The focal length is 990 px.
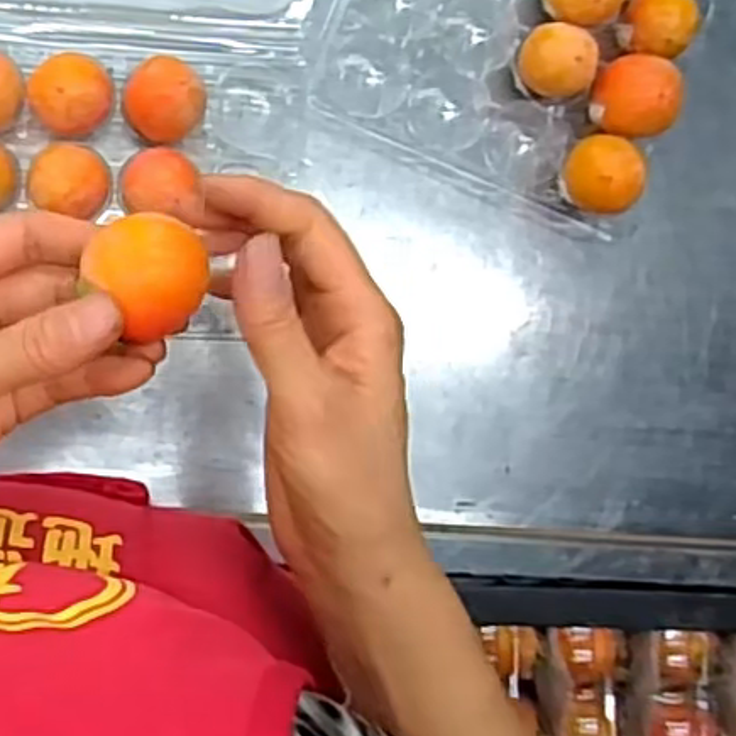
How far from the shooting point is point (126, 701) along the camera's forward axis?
0.880 feet

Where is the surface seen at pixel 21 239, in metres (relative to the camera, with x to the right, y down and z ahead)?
(-0.123, -0.045, 0.338)

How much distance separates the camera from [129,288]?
30.8 centimetres

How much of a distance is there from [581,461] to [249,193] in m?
0.307

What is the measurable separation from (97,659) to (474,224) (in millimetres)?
363

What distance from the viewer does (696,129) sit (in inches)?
24.07

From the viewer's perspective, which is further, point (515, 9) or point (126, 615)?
point (515, 9)

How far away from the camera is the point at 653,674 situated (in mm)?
616

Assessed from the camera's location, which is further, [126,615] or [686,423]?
[686,423]

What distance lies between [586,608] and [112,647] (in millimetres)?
297

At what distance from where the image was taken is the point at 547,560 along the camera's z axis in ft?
1.856

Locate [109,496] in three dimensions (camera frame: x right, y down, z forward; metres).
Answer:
(-0.117, 0.058, 0.442)

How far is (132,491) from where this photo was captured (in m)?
0.456

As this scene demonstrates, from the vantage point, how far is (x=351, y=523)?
0.353 meters

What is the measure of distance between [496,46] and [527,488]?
248mm

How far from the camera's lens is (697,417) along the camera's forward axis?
2.010 feet

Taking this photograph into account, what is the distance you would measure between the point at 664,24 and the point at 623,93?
1.91 inches

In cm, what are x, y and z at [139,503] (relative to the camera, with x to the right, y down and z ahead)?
(-10.5, 6.2, 45.3)

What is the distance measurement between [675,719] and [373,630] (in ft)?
1.023

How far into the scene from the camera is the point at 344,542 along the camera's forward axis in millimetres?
354
